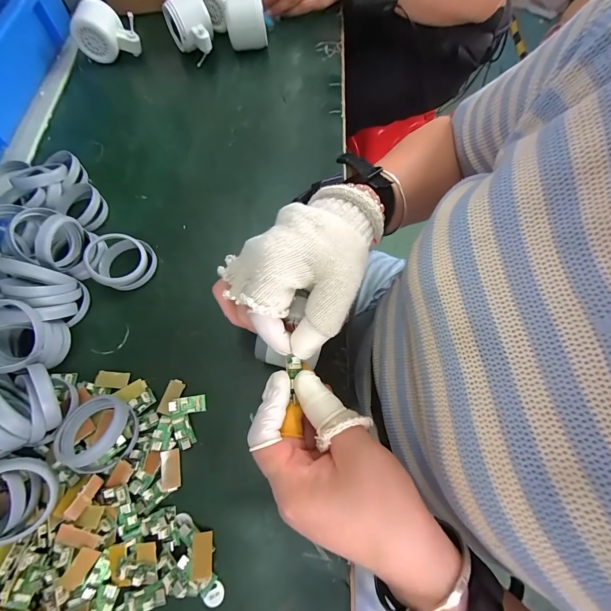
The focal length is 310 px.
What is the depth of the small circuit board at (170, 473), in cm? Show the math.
Edges: (171, 450), (170, 492)
Physical size ~ 3.7 cm
Apparent size = sqrt((171 - 170)**2 + (492 - 450)**2) = 42 px
Distance = focal length * physical size / apparent size = 310 * 3.7 / 42 = 27.3 cm
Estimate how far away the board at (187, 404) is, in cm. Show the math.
Edges: (168, 407), (206, 402)
Physical size ~ 3.6 cm
Apparent size = sqrt((206 - 168)**2 + (407 - 402)**2) = 38 px
Distance = focal length * physical size / apparent size = 310 * 3.6 / 38 = 29.4 cm
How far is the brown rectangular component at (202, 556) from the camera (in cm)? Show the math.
Edges: (202, 531), (201, 582)
Physical size ~ 4.0 cm
Apparent size = sqrt((202 - 201)**2 + (582 - 531)**2) = 51 px
Distance = focal length * physical size / apparent size = 310 * 4.0 / 51 = 24.3 cm
